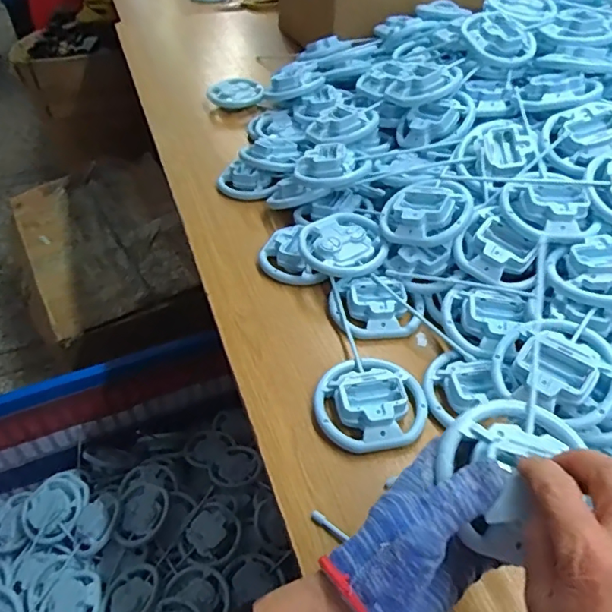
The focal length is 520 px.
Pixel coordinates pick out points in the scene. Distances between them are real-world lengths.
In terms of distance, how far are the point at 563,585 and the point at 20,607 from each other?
90.9 cm

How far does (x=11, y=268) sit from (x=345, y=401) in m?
1.758

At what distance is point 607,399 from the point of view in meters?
0.453

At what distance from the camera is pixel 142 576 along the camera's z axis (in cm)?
83.2

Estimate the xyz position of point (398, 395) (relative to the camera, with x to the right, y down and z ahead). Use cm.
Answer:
(8.7, 8.4, 49.4)

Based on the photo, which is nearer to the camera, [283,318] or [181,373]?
[283,318]

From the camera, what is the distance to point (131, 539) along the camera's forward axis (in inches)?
33.82

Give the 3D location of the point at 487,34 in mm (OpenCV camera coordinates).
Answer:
(254, -380, 734)

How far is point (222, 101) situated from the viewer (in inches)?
38.62

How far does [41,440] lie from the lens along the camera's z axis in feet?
3.323

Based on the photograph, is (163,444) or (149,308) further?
(149,308)

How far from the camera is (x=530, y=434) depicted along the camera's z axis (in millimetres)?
339

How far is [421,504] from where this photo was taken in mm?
299

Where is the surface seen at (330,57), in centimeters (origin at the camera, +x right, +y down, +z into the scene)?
(4.7, -47.6, 100.3)

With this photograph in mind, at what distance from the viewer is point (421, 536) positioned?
28.5 cm

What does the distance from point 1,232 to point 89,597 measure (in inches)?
60.17

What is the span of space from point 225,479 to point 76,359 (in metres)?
0.470

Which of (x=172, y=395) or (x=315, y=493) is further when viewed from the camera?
(x=172, y=395)

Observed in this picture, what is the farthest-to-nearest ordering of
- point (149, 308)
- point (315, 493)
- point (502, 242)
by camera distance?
point (149, 308) > point (502, 242) > point (315, 493)

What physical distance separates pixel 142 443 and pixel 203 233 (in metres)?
0.576

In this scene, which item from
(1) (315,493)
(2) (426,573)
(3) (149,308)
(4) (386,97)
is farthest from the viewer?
(3) (149,308)

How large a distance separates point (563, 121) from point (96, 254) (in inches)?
50.46

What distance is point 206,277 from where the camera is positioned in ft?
2.138
